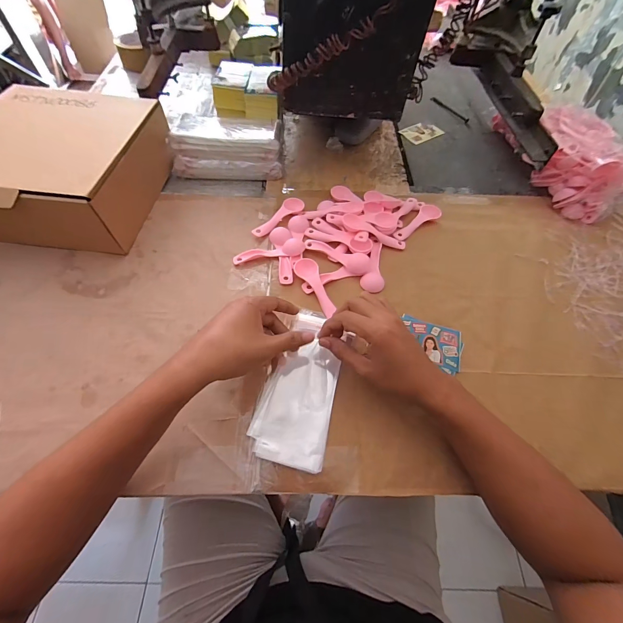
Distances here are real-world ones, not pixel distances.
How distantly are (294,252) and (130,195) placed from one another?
10.50 inches

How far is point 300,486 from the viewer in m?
0.341

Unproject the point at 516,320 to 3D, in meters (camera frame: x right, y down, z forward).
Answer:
(0.299, 0.013, 0.447)

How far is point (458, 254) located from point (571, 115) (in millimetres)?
406

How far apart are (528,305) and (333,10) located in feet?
1.601

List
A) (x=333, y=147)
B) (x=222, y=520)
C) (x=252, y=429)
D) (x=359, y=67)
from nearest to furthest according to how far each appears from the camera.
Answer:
(x=252, y=429), (x=359, y=67), (x=222, y=520), (x=333, y=147)

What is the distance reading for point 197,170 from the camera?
574 millimetres

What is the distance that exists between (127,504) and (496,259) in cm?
127.1

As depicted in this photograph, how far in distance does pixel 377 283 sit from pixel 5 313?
1.692ft

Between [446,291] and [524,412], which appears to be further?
[446,291]

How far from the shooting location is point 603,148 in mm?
546

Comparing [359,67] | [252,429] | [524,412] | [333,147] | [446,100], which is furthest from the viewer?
[446,100]

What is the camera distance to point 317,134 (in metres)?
0.668

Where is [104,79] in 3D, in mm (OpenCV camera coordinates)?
(-527, -592, 783)

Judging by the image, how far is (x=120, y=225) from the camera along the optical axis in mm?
458

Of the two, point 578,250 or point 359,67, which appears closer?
point 359,67

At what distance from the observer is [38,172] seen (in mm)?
488

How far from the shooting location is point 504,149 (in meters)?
0.680

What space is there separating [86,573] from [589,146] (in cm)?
164.1

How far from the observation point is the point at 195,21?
0.698 meters

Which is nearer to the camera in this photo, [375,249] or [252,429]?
[252,429]

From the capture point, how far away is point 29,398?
1.195ft

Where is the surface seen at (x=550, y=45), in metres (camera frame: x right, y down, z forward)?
(1.110, -1.233, 1.425)
